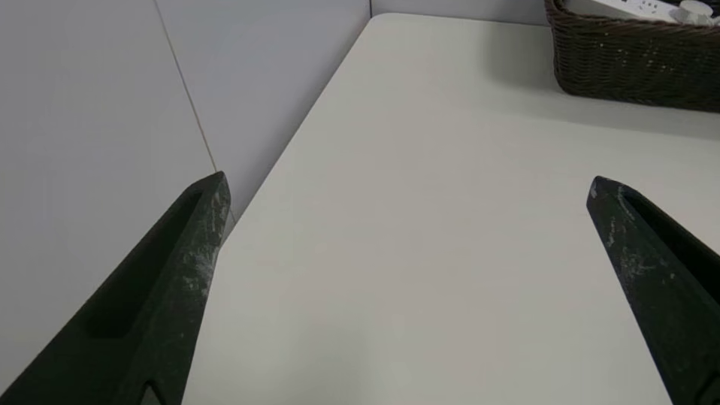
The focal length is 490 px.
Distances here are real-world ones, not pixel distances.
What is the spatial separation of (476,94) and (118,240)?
0.38 m

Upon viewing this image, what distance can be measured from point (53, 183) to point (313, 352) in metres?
0.18

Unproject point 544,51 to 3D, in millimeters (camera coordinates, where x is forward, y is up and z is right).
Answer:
(576, 182, 223)

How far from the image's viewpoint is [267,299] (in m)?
0.36

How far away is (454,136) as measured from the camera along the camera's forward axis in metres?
0.47

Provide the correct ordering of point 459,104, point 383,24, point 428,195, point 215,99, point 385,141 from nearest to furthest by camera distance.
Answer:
point 215,99
point 428,195
point 385,141
point 459,104
point 383,24

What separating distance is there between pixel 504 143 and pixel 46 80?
1.203 feet

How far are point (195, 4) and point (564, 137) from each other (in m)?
0.34

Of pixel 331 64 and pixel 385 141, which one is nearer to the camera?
pixel 385 141

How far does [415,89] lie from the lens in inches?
21.16

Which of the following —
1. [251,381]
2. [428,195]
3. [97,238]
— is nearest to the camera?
[97,238]

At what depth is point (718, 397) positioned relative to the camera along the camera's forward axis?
0.08m

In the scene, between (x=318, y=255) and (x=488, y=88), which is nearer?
(x=318, y=255)

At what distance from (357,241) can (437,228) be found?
0.07 m

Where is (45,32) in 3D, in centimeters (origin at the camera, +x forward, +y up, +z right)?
(23.3, 8.1, -15.0)

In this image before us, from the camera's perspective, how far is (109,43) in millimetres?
270

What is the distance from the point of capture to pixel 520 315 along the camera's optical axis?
330 mm

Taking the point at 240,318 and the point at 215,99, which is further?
the point at 215,99

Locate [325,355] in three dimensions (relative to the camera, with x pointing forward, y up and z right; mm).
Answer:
(321, -101, -23)

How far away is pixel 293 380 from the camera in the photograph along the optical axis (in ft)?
1.02

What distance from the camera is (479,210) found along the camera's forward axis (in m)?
0.40

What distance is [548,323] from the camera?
325 mm

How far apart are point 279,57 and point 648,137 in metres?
0.36
